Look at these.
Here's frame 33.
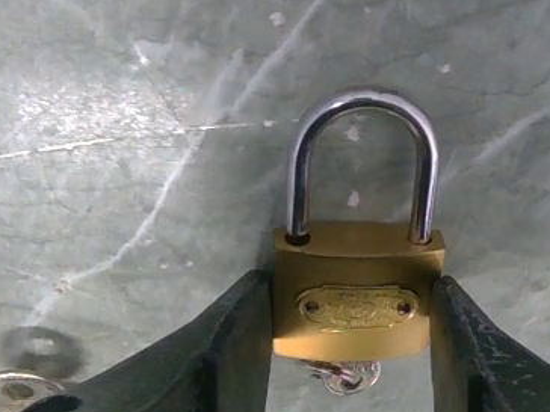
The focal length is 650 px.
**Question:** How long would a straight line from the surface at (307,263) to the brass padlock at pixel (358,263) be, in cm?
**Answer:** 1.1 cm

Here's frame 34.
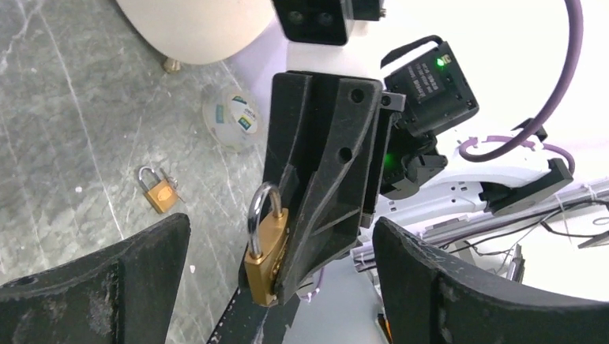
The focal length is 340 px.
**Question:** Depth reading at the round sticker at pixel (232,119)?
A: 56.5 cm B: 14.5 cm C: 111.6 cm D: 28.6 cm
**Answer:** A

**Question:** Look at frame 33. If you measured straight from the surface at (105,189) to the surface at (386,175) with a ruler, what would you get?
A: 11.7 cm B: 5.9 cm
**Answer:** B

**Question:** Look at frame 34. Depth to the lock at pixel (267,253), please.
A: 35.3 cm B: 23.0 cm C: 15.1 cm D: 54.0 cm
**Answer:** C

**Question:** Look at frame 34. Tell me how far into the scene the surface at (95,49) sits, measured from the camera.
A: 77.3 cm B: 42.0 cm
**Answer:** B

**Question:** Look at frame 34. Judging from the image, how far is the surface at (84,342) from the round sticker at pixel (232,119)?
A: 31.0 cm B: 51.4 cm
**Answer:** B

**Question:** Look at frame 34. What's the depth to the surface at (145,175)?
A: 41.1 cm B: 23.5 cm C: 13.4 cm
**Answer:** A

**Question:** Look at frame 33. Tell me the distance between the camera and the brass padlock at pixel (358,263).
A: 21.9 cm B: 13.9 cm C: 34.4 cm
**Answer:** B

